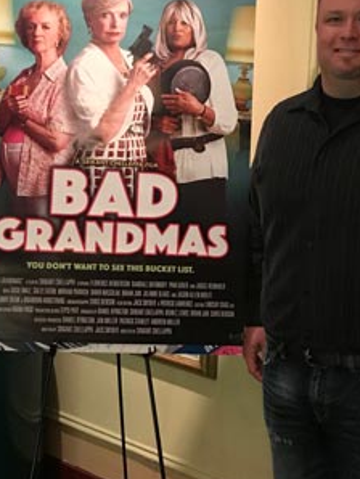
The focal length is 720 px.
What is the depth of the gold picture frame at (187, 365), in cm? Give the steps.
Endpoints: (155, 359), (218, 368)
Real size: about 18.2 cm
Size in pixels = sqrt((218 - 155)^2 + (368 - 359)^2) = 64 px
Depth = focal length * real size / size in pixels = 720 * 18.2 / 64 = 204.8 cm
